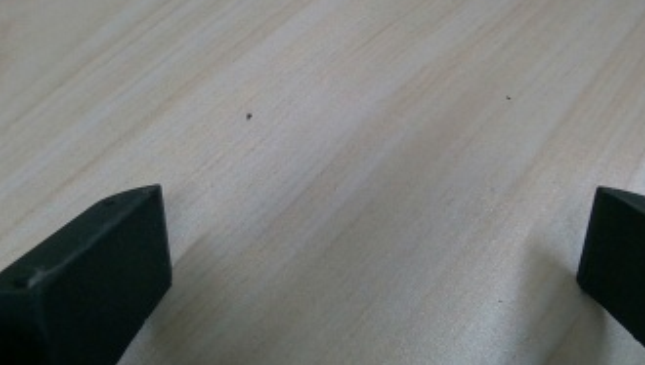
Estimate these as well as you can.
Which is closest to the camera between point (479, 100) and point (129, 270)? Answer in a sentence.
Answer: For point (479, 100) versus point (129, 270), closer to the camera is point (129, 270).
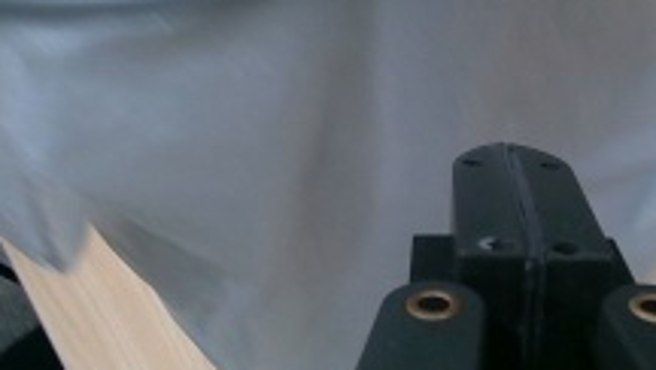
Which is closest to the camera between point (89, 198) and point (499, 356)? Answer in a sentence.
Answer: For point (89, 198) versus point (499, 356), closer to the camera is point (499, 356).
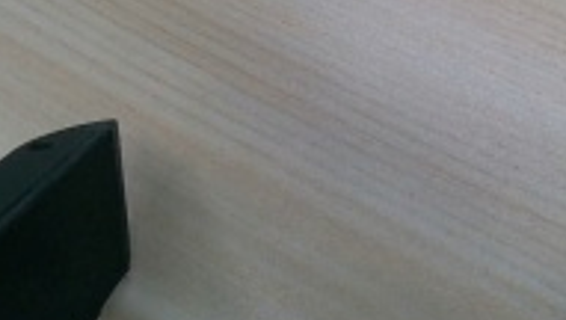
Which is closest to the camera between point (517, 72) and point (66, 247)? Answer in a sentence.
Answer: For point (517, 72) versus point (66, 247), closer to the camera is point (66, 247).
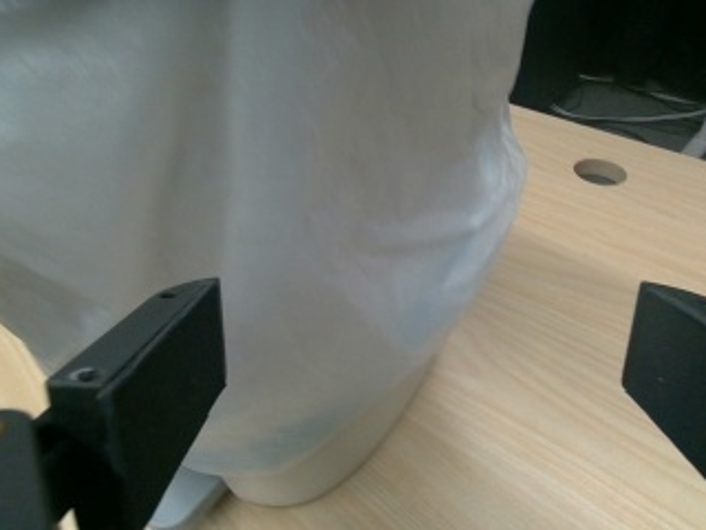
Which is closest to the camera between point (321, 327) and point (283, 486)? Answer in a sentence.
Answer: For point (321, 327) versus point (283, 486), closer to the camera is point (321, 327).
